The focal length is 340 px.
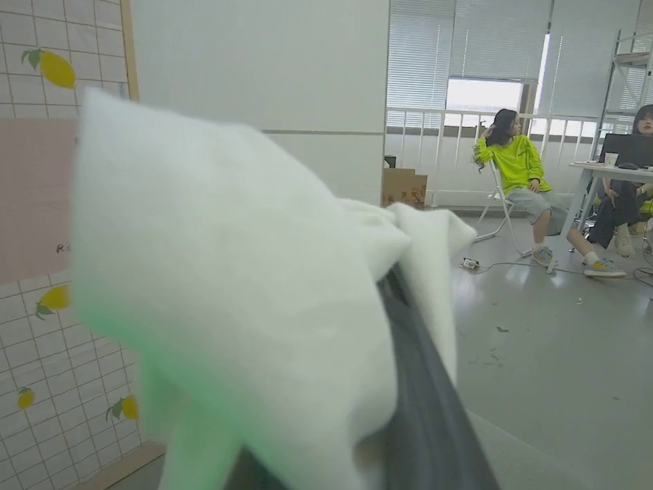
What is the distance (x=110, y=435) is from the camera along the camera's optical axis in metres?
0.888

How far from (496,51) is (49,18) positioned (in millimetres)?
4108

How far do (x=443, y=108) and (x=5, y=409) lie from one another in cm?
398.9

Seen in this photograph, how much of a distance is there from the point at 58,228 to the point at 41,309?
0.176 metres

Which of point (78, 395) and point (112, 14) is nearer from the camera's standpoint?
point (112, 14)

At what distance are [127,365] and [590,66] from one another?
15.997 ft

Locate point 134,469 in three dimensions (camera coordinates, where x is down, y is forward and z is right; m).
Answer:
(0.623, 0.954, -0.530)

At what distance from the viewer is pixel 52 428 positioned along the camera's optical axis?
2.586ft

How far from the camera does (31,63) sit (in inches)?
23.69

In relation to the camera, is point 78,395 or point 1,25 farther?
point 78,395

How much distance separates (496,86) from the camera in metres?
3.570

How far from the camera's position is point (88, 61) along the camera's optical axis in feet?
2.160

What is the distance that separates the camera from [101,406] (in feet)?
2.799

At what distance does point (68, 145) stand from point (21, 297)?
1.046ft

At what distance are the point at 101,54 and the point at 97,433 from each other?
886 mm

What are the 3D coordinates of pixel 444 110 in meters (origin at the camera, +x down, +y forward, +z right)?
(-1.514, 3.623, 1.319)

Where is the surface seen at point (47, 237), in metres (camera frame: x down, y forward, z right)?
(-0.015, 0.689, -0.560)

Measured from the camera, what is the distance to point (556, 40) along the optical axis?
3384 millimetres

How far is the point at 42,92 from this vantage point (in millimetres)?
624

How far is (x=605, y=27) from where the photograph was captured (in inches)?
129.65
